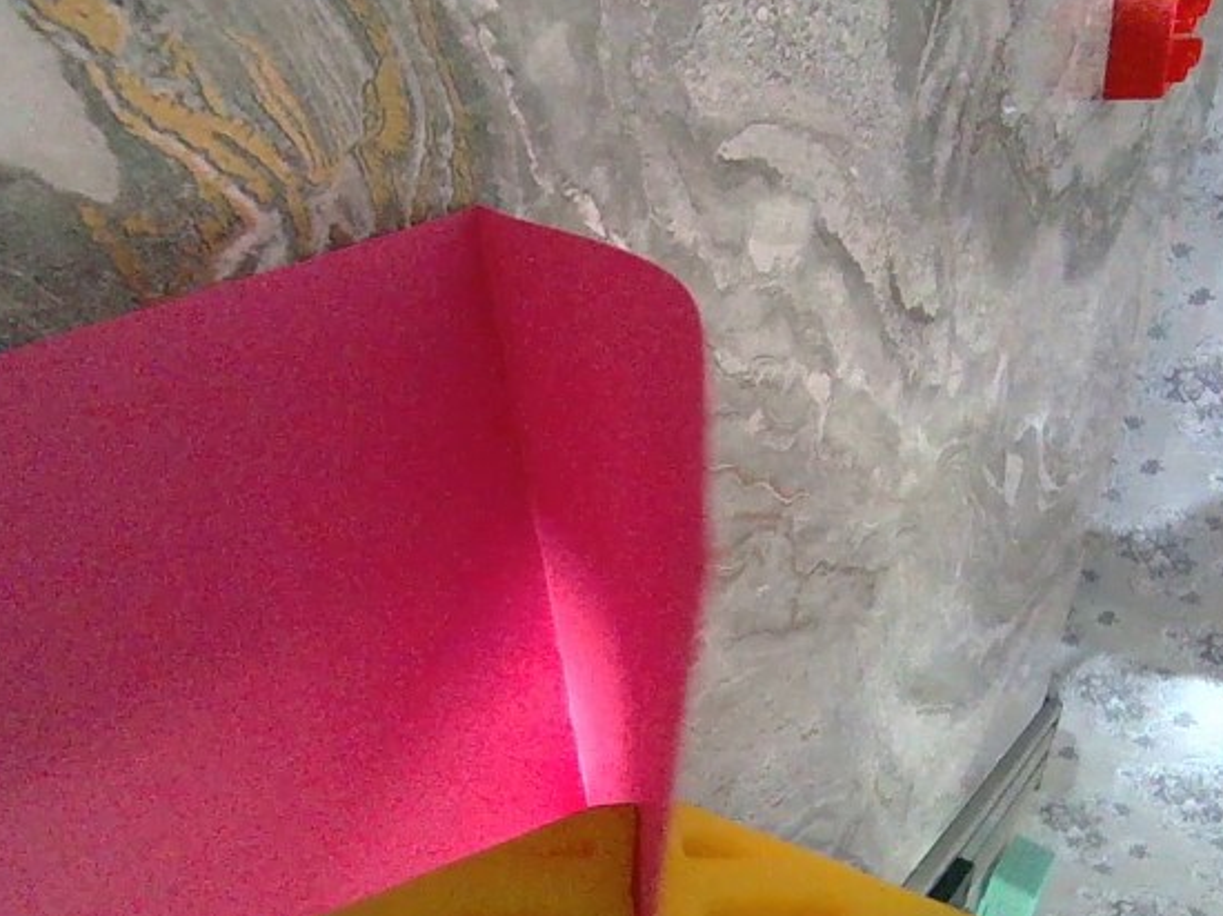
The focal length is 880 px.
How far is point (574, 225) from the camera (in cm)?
12.7
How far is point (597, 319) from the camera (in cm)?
9.8
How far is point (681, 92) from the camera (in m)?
0.14
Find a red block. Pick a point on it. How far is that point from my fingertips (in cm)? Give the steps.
Where the fingertips would meet: at (637, 851), depth ≈ 9.3 cm
Red block: at (1148, 38), depth ≈ 29.5 cm
Ahead = object depth − fingertip depth = 29.5 − 9.3 = 20.2 cm
Right of the fingertips ≈ 17.8 cm
Down from the fingertips ≈ -20.1 cm
Straight-line distance = √(ahead² + right² + down²) = √(20.2² + 17.8² + (-20.1)²) = 33.6 cm
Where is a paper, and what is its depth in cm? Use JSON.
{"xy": [281, 656], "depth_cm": 10.3}
